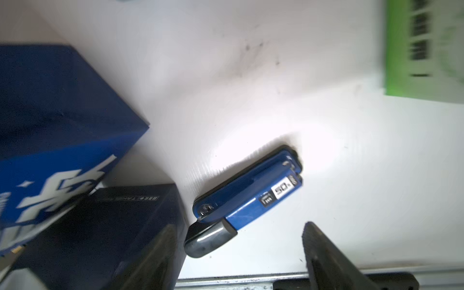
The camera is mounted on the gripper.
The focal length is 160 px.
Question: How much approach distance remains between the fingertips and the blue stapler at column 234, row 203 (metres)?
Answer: 0.065

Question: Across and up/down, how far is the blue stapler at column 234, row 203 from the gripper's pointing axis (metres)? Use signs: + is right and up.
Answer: [-0.003, -0.044]

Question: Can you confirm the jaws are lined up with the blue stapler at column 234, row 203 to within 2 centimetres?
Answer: No

